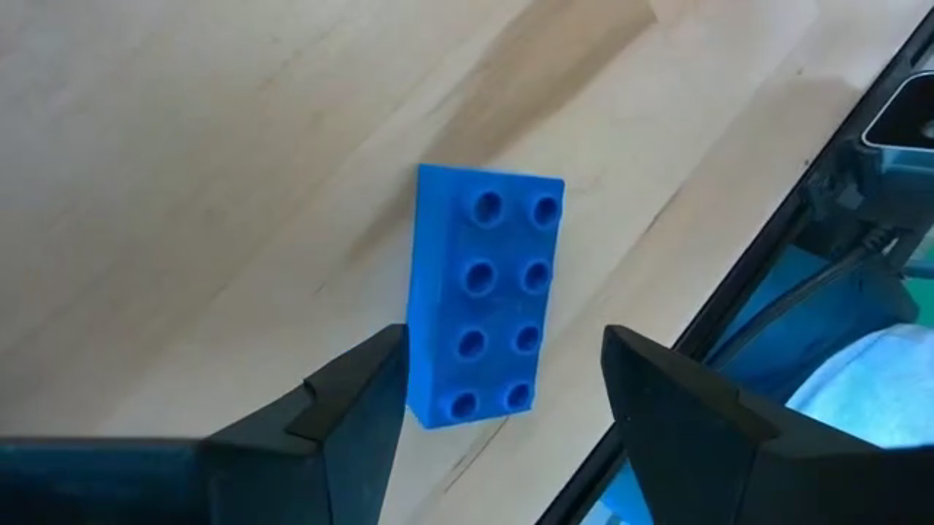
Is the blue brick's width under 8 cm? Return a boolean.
true
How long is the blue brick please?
6.0 cm
